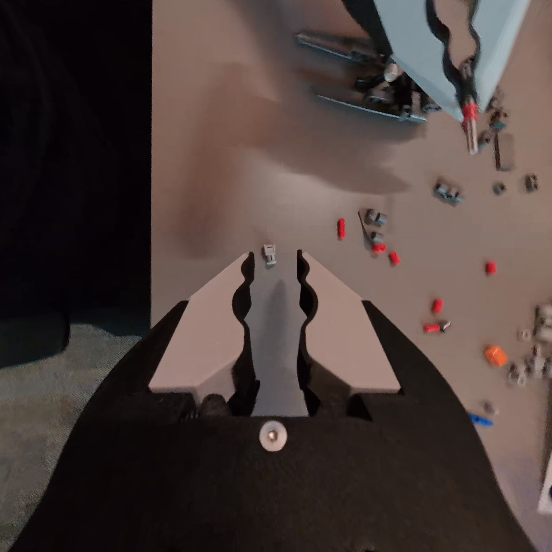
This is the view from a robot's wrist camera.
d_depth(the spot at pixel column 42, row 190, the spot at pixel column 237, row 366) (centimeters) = 12.7
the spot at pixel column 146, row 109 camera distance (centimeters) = 28.6
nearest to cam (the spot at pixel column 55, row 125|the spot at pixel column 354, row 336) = spot at pixel column 354, row 336
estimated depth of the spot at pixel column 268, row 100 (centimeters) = 18.8
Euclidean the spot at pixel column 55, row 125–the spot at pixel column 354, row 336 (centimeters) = 29.4
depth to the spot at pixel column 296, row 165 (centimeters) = 18.8
